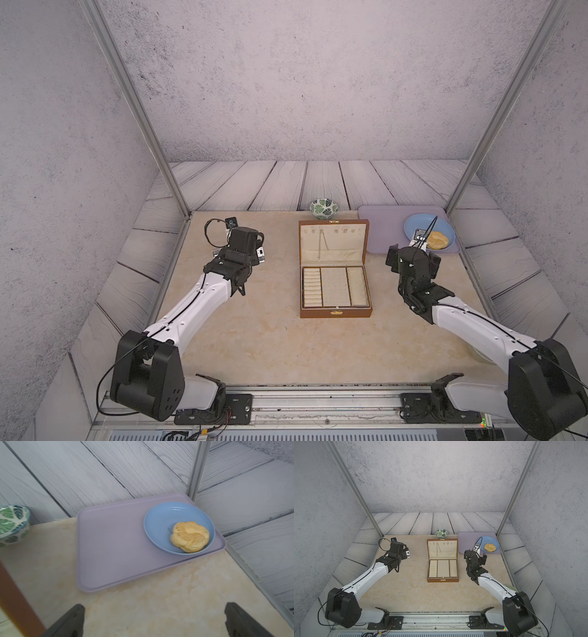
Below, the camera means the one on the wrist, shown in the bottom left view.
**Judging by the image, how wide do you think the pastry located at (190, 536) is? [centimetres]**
Maybe 8.5 cm.

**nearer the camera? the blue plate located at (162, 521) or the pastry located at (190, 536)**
Closer: the pastry

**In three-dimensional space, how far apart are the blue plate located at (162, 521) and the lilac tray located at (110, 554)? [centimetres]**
Straight line: 16.8 cm.

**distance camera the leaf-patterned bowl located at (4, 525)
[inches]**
Looks like 14.2 in.

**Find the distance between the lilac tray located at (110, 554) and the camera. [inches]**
Somewhere near 13.5 in.

